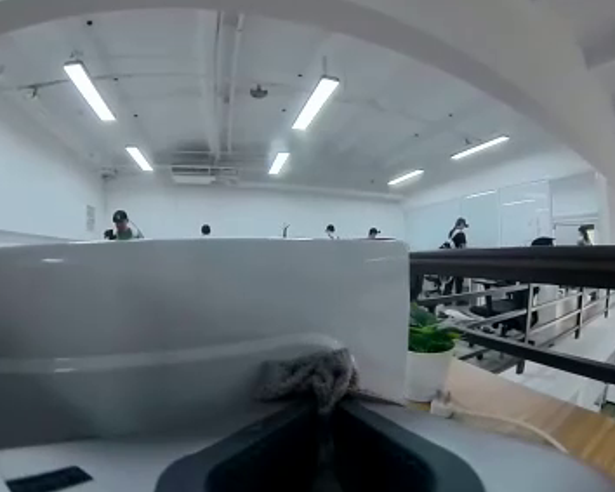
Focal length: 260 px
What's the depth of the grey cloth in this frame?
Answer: 0.102 metres
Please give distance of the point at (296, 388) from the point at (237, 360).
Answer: 0.027 metres
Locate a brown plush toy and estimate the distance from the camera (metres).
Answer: Not in this picture
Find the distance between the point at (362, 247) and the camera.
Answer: 0.128 metres
